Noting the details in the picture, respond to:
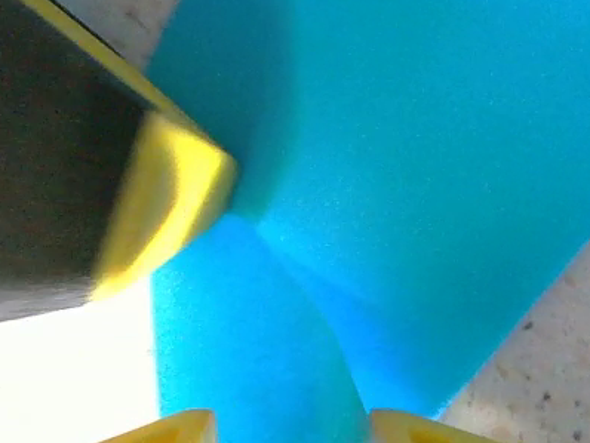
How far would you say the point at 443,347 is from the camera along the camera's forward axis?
0.114m

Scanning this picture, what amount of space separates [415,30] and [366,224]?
39mm

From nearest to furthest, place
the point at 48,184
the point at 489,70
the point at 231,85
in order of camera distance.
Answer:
the point at 48,184
the point at 489,70
the point at 231,85

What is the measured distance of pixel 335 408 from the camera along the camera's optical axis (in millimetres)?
116

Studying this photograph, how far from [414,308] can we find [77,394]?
9.3cm

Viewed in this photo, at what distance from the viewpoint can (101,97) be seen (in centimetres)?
8.4

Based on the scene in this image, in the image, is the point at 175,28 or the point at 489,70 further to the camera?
the point at 175,28

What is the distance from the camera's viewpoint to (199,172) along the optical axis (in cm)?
10.6

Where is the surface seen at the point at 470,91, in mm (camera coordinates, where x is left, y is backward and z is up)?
(-33, -109, 24)

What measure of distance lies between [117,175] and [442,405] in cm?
7.6

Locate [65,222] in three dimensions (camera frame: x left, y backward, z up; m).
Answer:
(0.036, -0.090, 0.000)

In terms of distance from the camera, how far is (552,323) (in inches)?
4.21

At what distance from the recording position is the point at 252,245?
127 millimetres

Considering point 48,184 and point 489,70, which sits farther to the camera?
point 489,70

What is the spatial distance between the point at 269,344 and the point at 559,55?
3.08 inches

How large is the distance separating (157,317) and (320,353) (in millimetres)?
39

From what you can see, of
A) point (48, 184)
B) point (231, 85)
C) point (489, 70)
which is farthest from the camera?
point (231, 85)

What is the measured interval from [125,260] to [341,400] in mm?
52

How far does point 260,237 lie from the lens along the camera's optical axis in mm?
127

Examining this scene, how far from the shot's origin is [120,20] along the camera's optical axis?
137 mm

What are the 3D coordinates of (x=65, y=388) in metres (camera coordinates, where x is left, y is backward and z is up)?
(0.061, -0.153, -0.045)

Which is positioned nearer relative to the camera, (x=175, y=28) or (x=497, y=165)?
(x=497, y=165)

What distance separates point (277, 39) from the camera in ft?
0.401
